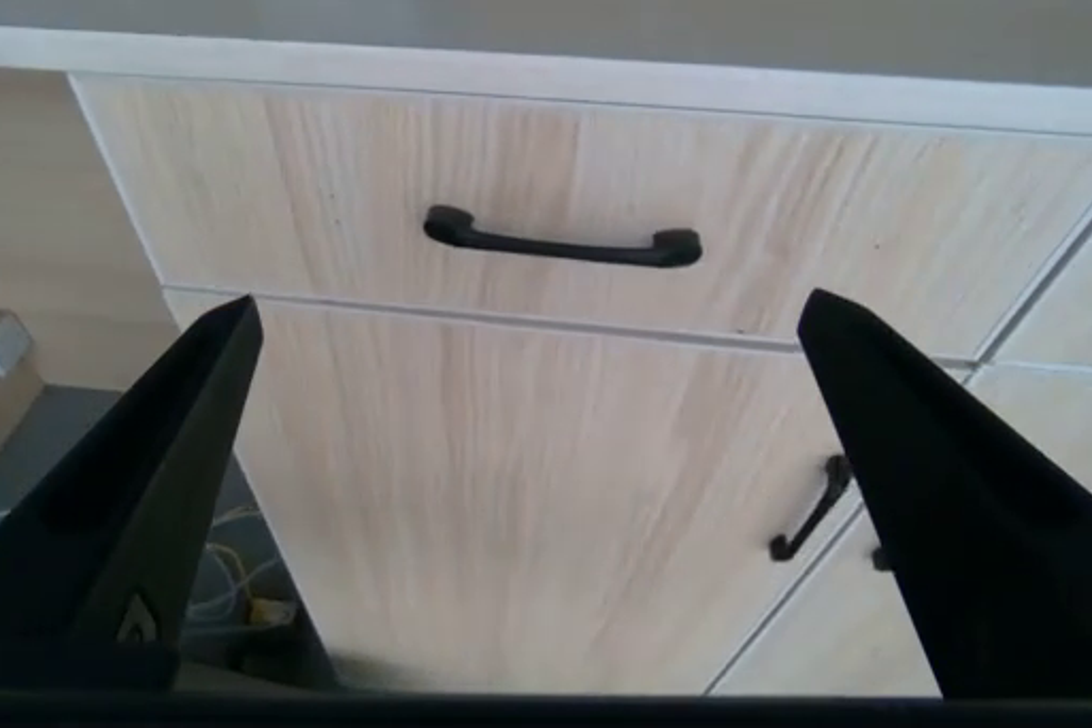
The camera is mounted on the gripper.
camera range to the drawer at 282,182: 34.6 centimeters
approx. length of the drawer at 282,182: 47.0 centimeters
